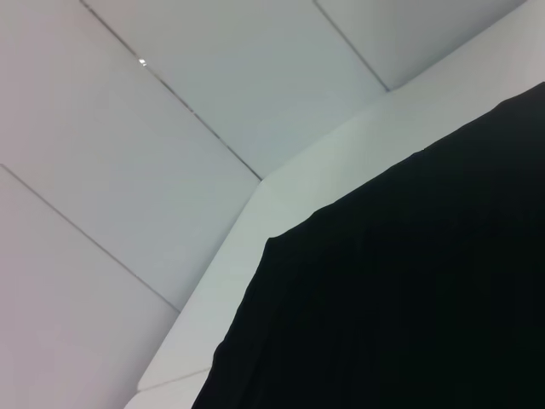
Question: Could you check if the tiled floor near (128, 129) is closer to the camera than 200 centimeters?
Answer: yes

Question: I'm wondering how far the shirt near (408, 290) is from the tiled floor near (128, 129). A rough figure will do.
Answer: roughly 77 centimeters

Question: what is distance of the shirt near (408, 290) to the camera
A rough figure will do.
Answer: roughly 48 centimeters

